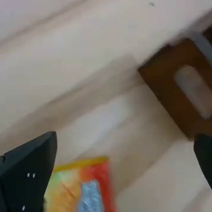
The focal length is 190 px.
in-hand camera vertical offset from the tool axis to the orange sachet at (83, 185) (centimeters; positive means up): -4
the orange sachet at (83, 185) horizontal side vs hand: left
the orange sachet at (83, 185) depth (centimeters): 14
